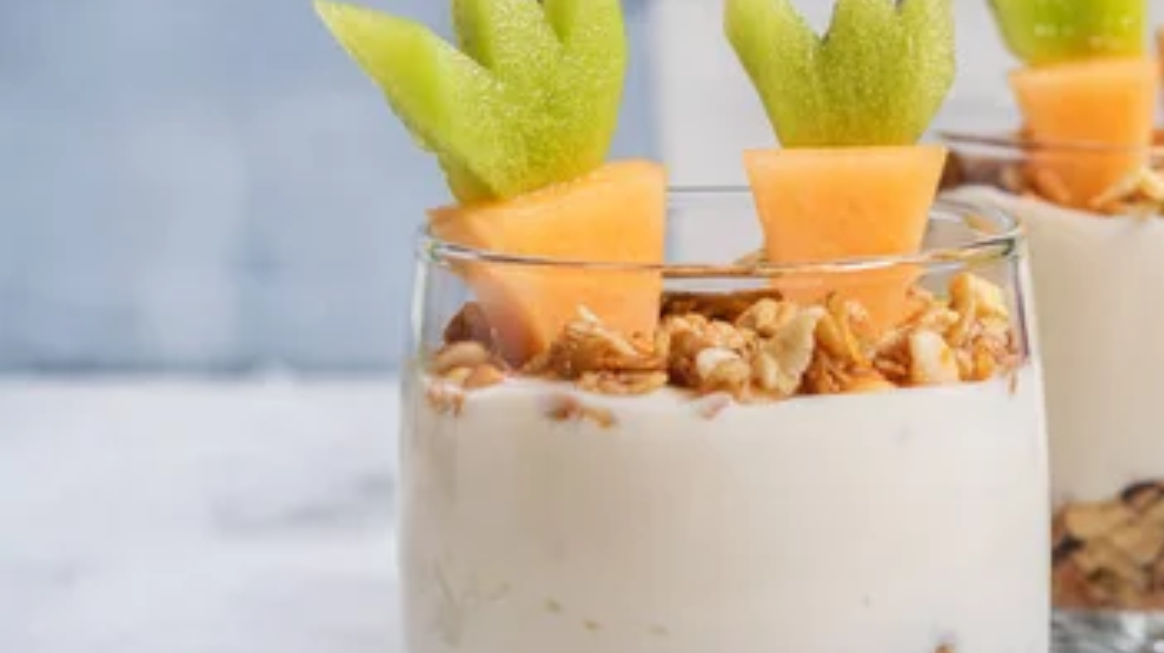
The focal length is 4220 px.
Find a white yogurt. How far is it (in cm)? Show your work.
Pixel: (721, 545)
Opposite edges: (402, 565), (1046, 532)
Size in the image = √((1046 − 402)² + (565 − 532)²) = 645 px
Actual size ≈ 7.7 cm
Distance = focal length × actual size ÷ size in the image = 4220 × 7.7 ÷ 645 = 50.4 cm
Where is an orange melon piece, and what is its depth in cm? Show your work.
Pixel: (565, 237)
Opposite edges: (472, 286), (661, 223)
Size in the image = √((661 − 472)² + (286 − 223)²) = 199 px
Actual size ≈ 2.4 cm
Distance = focal length × actual size ÷ size in the image = 4220 × 2.4 ÷ 199 = 50.9 cm
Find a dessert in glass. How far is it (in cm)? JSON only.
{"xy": [708, 495], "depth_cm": 50.1}
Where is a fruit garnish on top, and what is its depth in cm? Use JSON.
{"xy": [525, 124], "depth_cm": 51.6}
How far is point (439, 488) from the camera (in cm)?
51.8
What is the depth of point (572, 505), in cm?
50.5
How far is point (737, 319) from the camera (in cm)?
50.7
